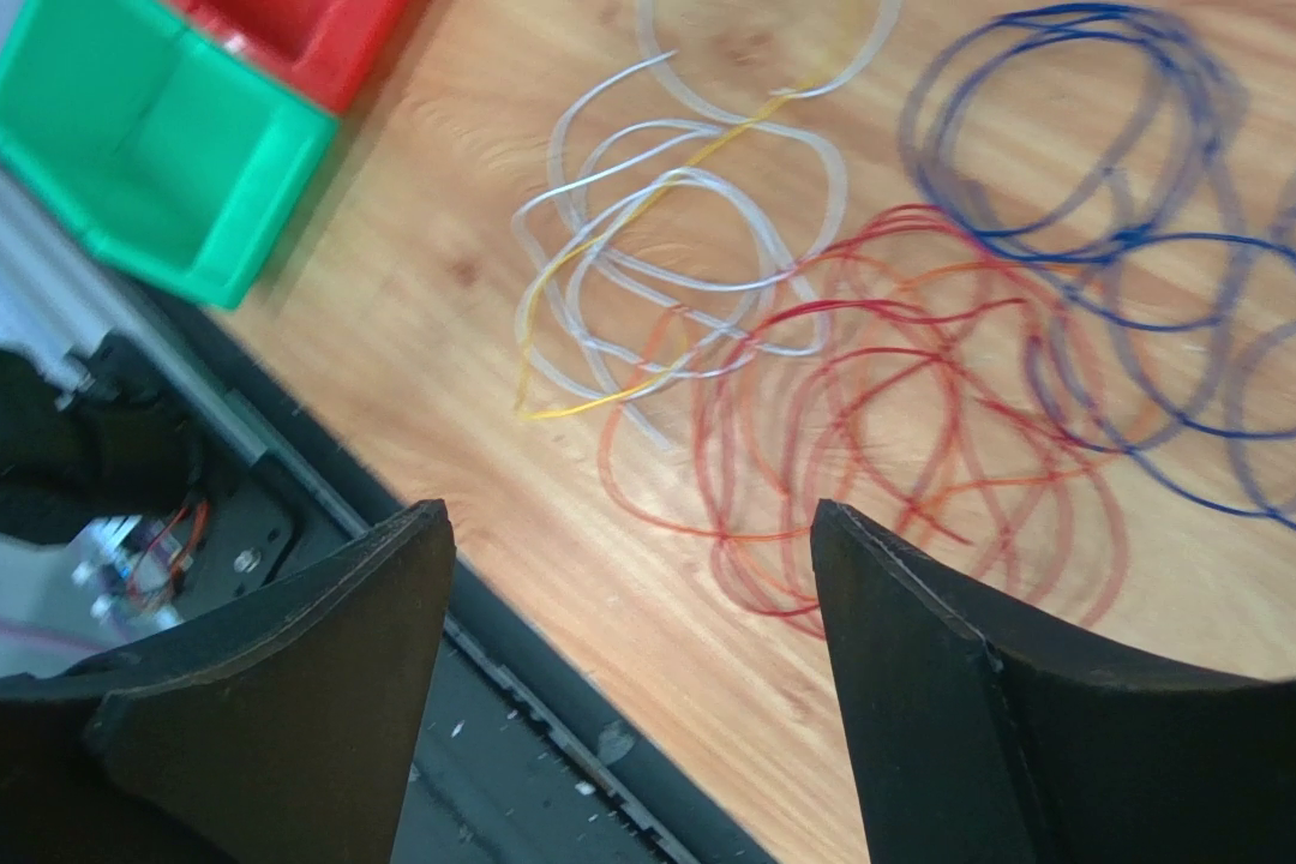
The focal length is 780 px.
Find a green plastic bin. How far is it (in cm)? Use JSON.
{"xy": [154, 139], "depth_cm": 48.7}
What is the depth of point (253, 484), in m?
0.432
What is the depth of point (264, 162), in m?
0.394
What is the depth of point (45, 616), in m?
0.510
